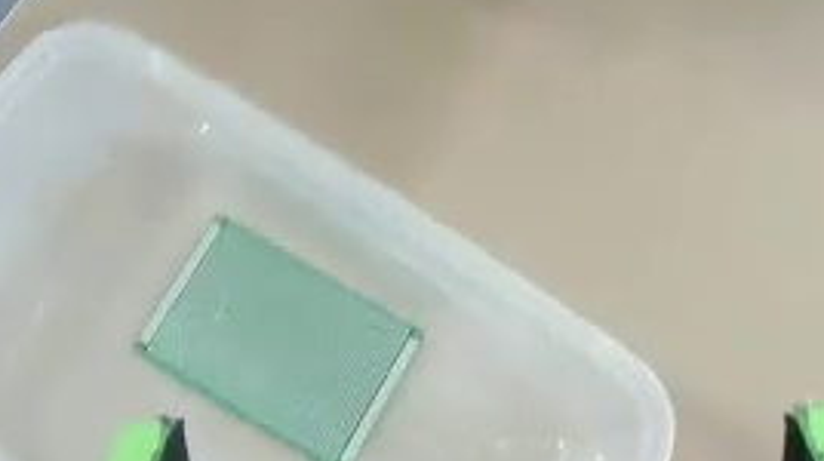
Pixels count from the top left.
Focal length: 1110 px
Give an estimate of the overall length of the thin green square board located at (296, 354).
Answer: 11.7 centimetres
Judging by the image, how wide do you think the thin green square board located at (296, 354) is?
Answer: 8.2 centimetres
